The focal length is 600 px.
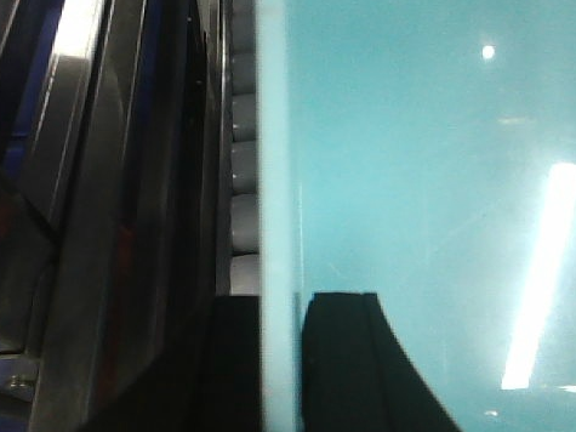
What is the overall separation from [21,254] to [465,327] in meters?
0.186

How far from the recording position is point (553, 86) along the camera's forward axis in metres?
0.202

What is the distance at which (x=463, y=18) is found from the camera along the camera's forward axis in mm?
206

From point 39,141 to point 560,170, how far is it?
26.6 cm

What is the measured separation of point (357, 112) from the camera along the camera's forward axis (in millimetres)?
220

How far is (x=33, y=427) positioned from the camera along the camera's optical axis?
26.8 centimetres

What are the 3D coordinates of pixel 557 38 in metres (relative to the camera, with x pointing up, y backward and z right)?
(0.060, -0.201, 0.091)

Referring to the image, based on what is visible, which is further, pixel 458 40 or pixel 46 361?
pixel 46 361

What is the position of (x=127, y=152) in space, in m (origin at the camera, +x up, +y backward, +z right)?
(0.037, -0.344, -0.093)

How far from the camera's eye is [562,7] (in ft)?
0.655

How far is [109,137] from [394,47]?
19.3 centimetres

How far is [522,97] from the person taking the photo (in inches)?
8.02

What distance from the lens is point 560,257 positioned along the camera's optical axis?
206 mm

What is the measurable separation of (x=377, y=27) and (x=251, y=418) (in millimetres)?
167

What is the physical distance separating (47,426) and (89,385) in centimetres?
2.3

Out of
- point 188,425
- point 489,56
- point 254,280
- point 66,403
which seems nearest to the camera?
point 188,425

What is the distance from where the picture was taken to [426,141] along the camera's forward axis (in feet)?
0.691

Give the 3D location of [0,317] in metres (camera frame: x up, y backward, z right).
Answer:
(-0.041, -0.250, -0.117)

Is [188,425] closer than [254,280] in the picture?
Yes

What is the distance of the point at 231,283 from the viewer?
0.360m

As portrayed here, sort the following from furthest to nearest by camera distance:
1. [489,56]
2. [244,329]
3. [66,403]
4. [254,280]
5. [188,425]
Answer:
[254,280] > [66,403] > [489,56] > [244,329] > [188,425]

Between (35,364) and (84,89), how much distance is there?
163 mm

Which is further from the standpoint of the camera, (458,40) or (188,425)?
(458,40)
